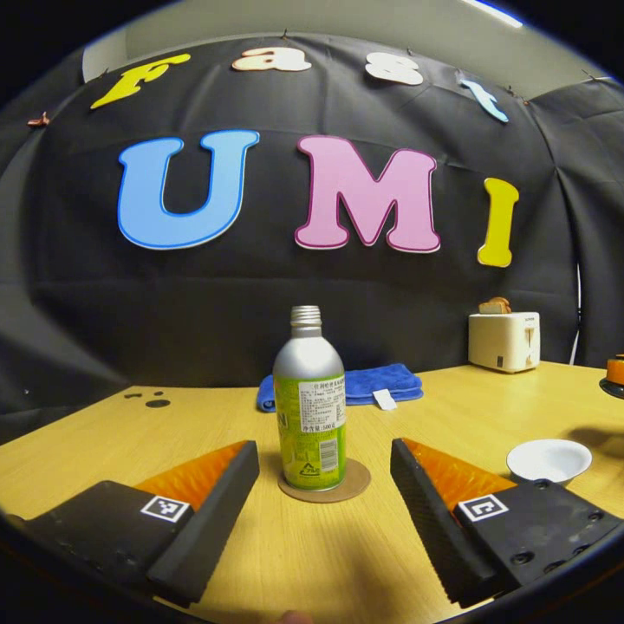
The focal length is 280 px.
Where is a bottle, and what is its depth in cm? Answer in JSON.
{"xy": [308, 371], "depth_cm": 22.0}
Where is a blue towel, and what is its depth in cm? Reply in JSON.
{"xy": [392, 378], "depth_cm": 59.2}
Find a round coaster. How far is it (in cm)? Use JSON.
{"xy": [357, 475], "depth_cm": 25.8}
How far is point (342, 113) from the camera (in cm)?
51.7
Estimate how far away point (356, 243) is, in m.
0.596
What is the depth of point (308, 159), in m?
0.532
